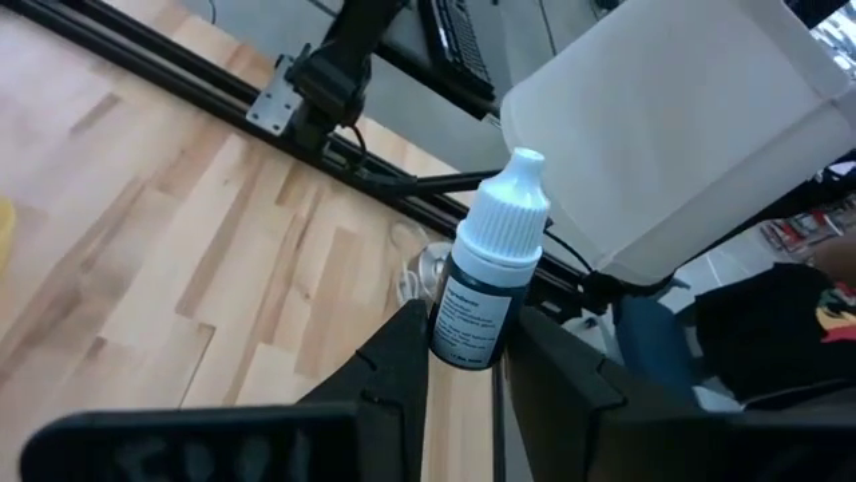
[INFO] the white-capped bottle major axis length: 1.9 inches
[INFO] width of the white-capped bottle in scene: 0.7 inches
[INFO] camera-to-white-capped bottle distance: 3.3 inches
